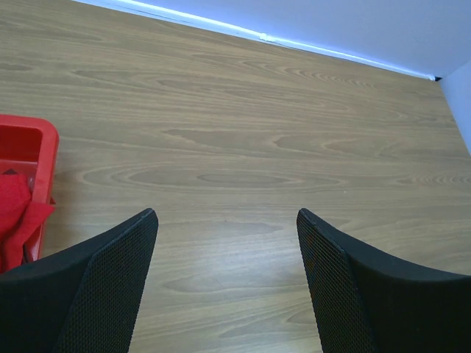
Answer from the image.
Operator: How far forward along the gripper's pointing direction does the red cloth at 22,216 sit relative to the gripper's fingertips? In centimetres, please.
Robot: Estimated 6.5 centimetres.
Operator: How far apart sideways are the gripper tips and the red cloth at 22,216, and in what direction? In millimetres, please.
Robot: Around 197 millimetres to the left.
